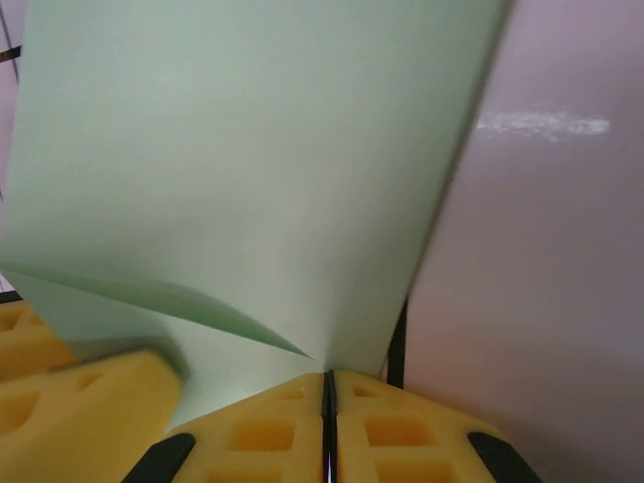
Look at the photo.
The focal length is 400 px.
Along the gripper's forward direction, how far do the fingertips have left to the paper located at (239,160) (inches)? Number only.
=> 0.7
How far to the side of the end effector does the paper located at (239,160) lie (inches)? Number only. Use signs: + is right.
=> -0.8
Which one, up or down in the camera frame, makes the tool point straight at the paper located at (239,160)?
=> up
